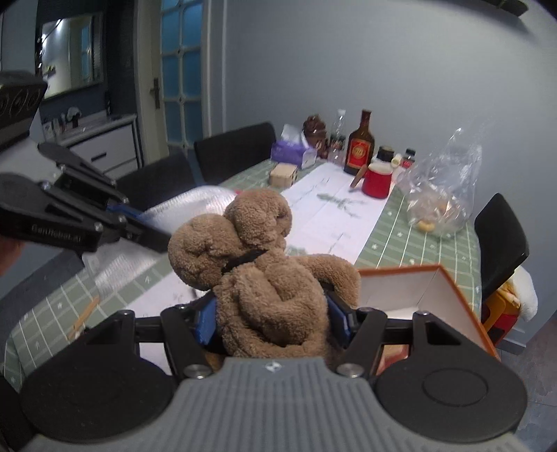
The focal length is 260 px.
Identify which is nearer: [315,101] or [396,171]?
[396,171]

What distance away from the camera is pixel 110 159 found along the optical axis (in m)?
1.66

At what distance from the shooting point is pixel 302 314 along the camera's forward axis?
4.28 inches

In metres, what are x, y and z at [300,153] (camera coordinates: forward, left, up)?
(0.913, -0.092, 0.293)

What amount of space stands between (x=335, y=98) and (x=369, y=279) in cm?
88.0

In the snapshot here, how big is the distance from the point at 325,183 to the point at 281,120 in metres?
0.49

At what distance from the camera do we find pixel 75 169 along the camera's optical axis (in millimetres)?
159

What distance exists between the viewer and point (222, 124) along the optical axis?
135.7cm

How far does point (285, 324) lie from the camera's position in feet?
0.35

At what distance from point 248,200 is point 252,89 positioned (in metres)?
1.23

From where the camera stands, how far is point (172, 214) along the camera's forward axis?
0.18m

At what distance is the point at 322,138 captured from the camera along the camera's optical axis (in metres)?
1.04

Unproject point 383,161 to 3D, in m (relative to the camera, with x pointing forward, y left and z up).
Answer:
(0.932, -0.424, 0.284)

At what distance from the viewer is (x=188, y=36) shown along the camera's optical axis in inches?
49.70

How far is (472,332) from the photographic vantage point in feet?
0.93

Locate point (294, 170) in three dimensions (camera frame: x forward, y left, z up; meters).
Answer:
(0.849, -0.066, 0.211)

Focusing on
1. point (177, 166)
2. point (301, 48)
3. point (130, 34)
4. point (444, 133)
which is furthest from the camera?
point (130, 34)

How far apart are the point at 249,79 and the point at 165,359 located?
124.0cm

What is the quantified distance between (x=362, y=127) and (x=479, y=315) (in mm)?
703

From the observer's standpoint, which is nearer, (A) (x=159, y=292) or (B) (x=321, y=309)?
(B) (x=321, y=309)

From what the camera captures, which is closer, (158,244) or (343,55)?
(158,244)

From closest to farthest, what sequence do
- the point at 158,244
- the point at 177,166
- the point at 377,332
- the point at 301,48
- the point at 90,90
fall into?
the point at 377,332 → the point at 158,244 → the point at 177,166 → the point at 301,48 → the point at 90,90

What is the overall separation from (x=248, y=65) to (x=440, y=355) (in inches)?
53.53
